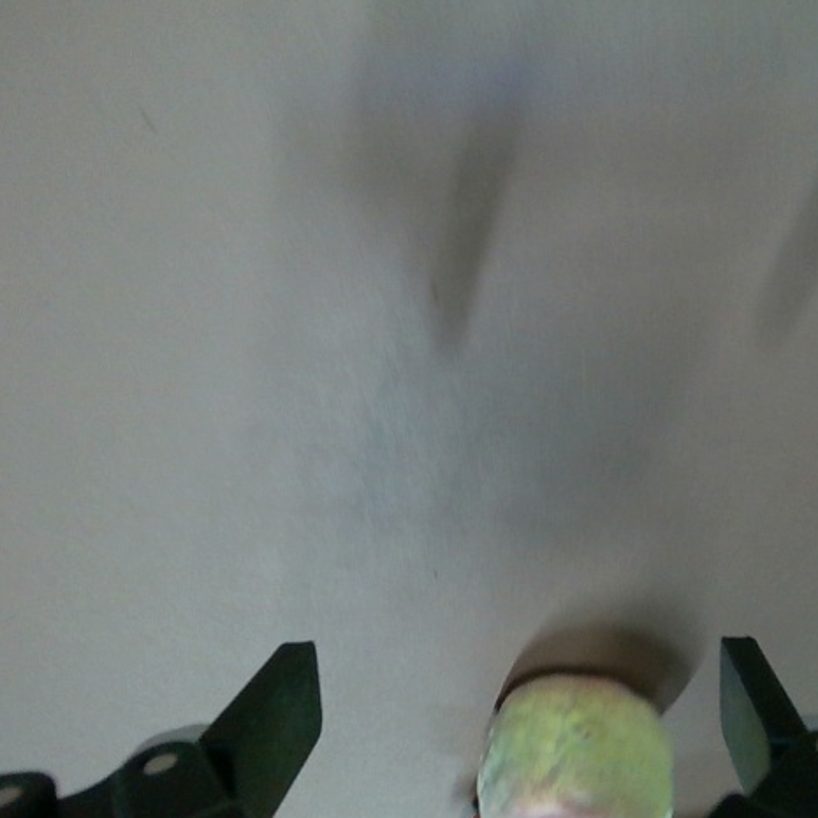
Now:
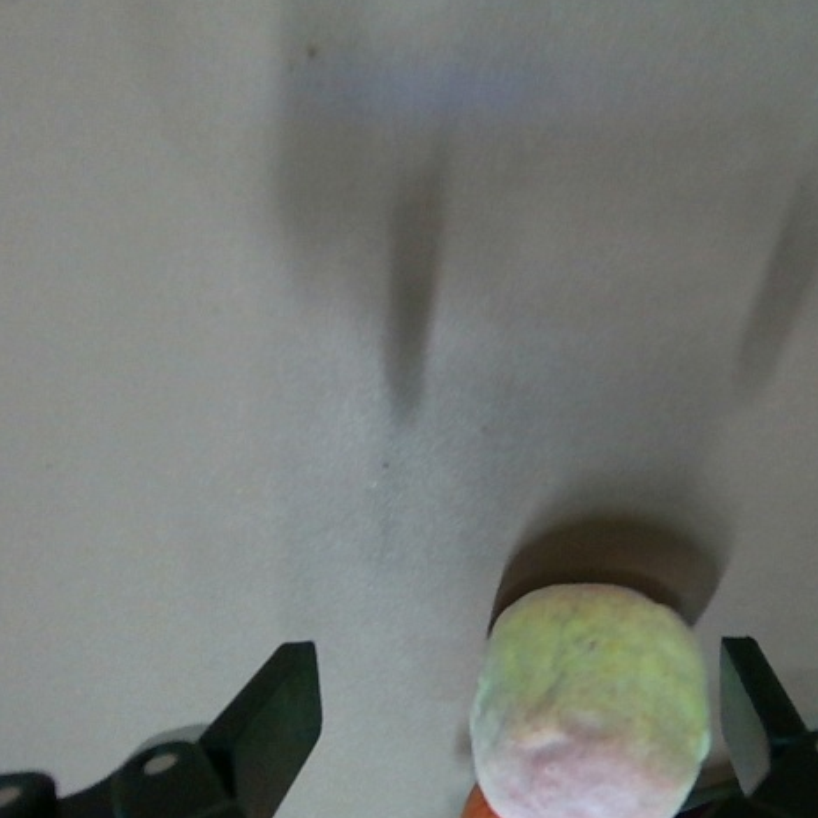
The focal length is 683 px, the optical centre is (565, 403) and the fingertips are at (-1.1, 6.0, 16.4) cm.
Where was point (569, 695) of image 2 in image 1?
[567, 776]
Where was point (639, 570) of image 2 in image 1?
[627, 666]
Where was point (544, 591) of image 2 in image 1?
[550, 681]
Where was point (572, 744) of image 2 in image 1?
[567, 815]
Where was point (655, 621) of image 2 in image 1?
[636, 717]
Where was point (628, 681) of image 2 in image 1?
[613, 767]
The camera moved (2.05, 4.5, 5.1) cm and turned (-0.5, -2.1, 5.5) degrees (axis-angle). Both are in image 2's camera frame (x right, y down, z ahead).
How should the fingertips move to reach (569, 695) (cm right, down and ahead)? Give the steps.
Match in image 1: (567, 776)
Lens distortion: small
Without the rotation = (567, 776) rotated by (0.5, 2.1, -5.5) degrees = (627, 766)
Disparity in y = 766 - 695 = 71 px
Pixels from centre = 766 - 403 = 363 px
Depth = (focal length · move down - pixels from centre · move ahead) / disparity = (683 · 4.5 - 363 · 5.1) / 71 = (3073.5 - 1851.3) / 71 = 1222.2 / 71 = 17.2 cm
Right of the camera = (x - centre x) · depth / focal length = (569 - 565) · 17.2 / 683 = 0.1 cm
Down from the camera = (y - centre y) · depth / focal length = (695 - 403) · 17.2 / 683 = 7.4 cm
From the fingertips = (right, down, depth) - fingertips = (0.1, 7.4, 17.2) - (-1.1, 6.0, 16.4) = (1.2, 1.4, 0.8) cm
Between the fingers? maybe
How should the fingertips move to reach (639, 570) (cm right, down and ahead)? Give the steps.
Match in image 1: (627, 666)
Lens distortion: small
Without the rotation = (627, 666) rotated by (0.5, 2.1, -5.5) degrees = (677, 652)
Disparity in y = 652 - 570 = 82 px
Pixels from centre = 652 - 403 = 249 px
Depth = (focal length · move down - pixels from centre · move ahead) / disparity = (683 · 4.5 - 249 · 5.1) / 82 = (3073.5 - 1269.9) / 82 = 1803.6 / 82 = 22.0 cm
Right of the camera = (x - centre x) · depth / focal length = (639 - 565) · 22.0 / 683 = 2.4 cm
Down from the camera = (y - centre y) · depth / focal length = (570 - 403) · 22.0 / 683 = 5.4 cm
From the fingertips = (right, down, depth) - fingertips = (2.4, 5.4, 22.0) - (-1.1, 6.0, 16.4) = (3.5, -0.6, 5.6) cm
Between the fingers? no
